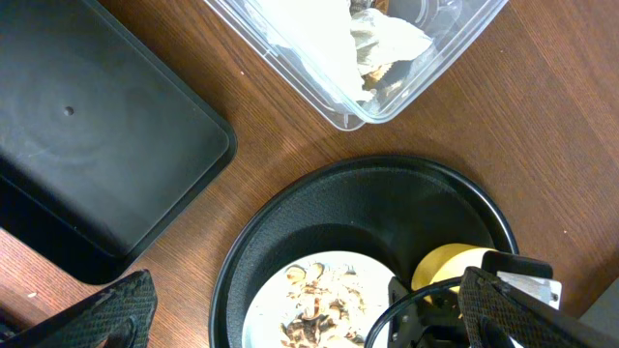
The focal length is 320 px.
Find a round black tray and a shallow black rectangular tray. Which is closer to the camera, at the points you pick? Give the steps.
Round black tray: at (383, 207), depth ≈ 34.7 cm
Shallow black rectangular tray: at (117, 143), depth ≈ 29.1 cm
Depths: 29.1 < 34.7
Closer: shallow black rectangular tray
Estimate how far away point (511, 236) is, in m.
0.364
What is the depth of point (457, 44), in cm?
23.5
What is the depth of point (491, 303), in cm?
7.9
